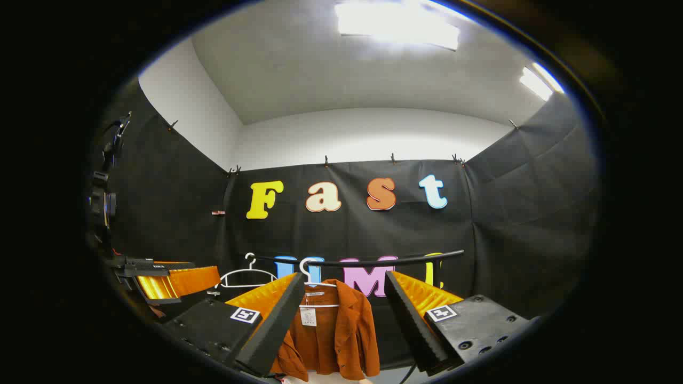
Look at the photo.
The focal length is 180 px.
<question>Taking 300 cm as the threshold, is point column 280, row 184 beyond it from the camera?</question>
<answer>nope</answer>
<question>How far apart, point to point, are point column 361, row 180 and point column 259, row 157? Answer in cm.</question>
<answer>The distance is about 129.6 cm.</answer>
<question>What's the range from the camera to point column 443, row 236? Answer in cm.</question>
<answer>Point column 443, row 236 sits about 94.0 cm away.</answer>
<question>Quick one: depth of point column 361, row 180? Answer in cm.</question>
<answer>It's about 116.4 cm away.</answer>
